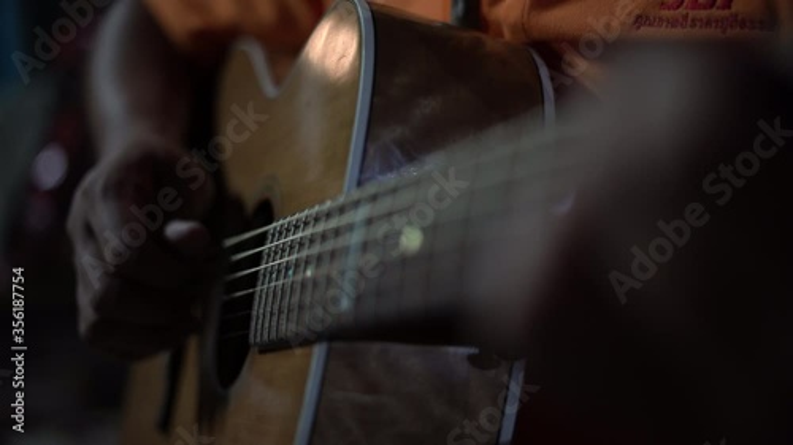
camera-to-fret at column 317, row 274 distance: 51.2 cm
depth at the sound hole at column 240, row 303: 61.9 cm
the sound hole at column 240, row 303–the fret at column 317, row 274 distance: 11.7 cm
